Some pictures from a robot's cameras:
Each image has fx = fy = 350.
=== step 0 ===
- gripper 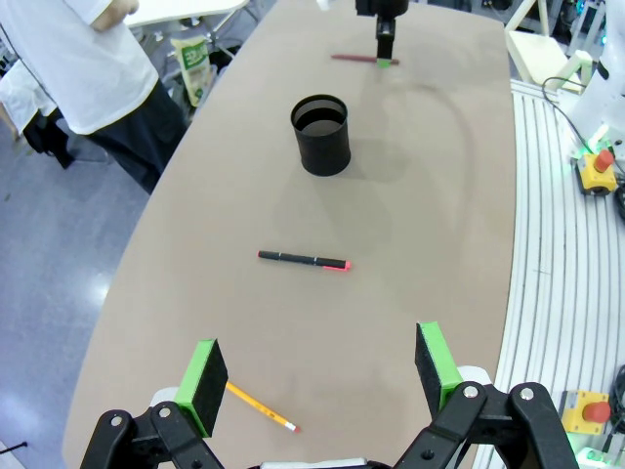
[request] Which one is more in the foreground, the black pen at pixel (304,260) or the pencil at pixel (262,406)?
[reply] pencil
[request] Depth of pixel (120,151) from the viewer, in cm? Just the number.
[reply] 109.4
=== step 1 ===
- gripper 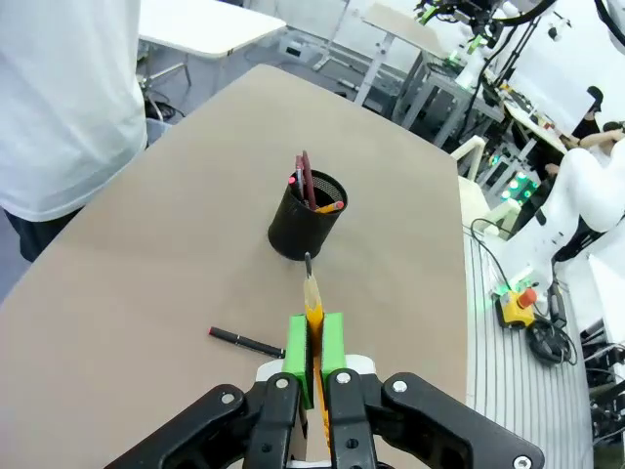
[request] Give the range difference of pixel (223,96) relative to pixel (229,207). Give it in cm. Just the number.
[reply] 19.0
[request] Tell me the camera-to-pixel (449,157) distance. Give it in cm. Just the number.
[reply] 91.2
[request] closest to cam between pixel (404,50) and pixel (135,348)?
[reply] pixel (135,348)
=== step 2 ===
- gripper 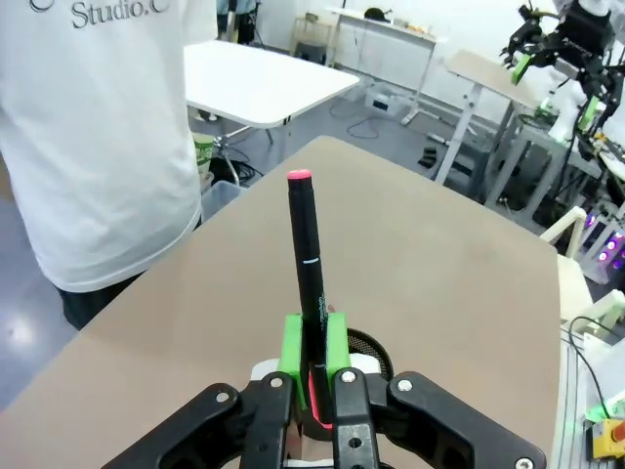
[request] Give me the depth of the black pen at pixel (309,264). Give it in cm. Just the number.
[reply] 13.1
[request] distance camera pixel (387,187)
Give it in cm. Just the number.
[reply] 68.8
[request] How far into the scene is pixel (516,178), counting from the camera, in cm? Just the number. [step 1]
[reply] 249.8
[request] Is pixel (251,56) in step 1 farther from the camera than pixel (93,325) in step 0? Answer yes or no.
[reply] Yes.
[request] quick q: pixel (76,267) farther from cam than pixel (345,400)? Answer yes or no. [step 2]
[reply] Yes.
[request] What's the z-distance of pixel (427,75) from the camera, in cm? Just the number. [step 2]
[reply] 361.8
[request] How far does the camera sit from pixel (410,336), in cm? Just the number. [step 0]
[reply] 44.3
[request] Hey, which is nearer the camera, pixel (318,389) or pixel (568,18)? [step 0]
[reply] pixel (318,389)
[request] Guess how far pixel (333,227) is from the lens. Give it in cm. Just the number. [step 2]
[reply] 57.2
